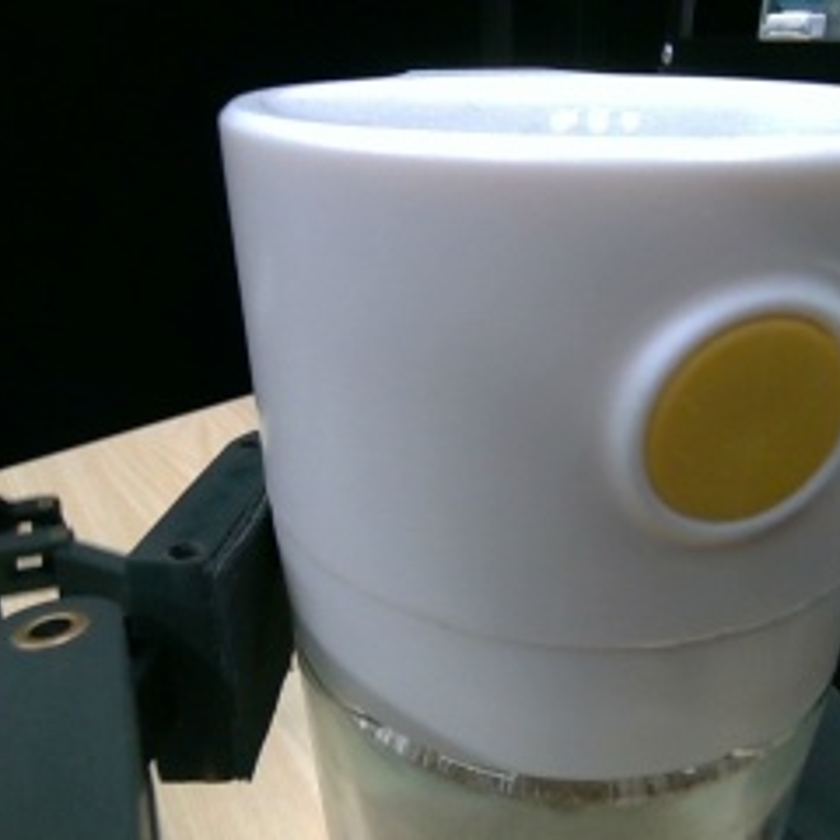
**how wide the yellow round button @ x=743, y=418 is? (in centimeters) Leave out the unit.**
1.6

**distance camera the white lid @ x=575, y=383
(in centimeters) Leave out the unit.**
5.0

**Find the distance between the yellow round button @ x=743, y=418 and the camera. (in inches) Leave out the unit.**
2.1

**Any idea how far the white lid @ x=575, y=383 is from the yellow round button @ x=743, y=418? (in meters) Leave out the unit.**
0.012

